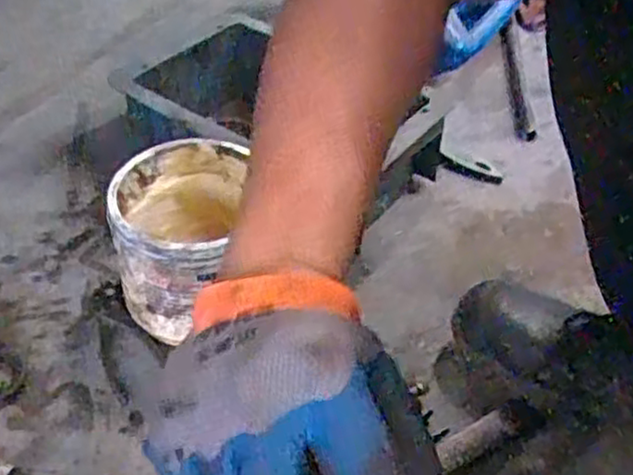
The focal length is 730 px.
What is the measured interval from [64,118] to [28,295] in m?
0.307

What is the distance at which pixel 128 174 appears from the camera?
0.664m

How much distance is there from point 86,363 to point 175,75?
13.46 inches

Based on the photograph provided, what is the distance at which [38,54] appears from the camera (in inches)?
43.10

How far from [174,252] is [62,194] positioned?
0.319 meters

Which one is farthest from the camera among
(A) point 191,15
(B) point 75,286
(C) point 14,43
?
(A) point 191,15

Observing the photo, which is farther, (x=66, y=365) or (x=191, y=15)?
(x=191, y=15)

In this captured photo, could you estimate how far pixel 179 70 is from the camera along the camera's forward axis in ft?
2.665

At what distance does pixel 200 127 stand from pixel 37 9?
44.2 centimetres

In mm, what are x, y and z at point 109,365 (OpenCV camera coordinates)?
(-190, 117, 660)

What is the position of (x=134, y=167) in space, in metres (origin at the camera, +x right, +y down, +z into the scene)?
(-0.169, -0.065, 0.669)

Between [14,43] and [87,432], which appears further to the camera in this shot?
[14,43]

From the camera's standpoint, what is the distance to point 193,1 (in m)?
1.174

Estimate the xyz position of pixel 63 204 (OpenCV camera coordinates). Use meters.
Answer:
(-0.297, -0.038, 0.843)

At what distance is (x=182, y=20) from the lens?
1208 mm

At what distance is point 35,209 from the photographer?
0.828 metres

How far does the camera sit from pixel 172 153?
0.698 meters

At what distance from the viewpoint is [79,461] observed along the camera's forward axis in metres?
0.600

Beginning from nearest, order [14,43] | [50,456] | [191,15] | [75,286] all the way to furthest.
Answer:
[50,456] < [75,286] < [14,43] < [191,15]

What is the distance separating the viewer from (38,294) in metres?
0.732

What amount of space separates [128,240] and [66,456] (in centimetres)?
18.8

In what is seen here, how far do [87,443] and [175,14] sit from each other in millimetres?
777

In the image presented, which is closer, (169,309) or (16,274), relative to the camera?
(169,309)
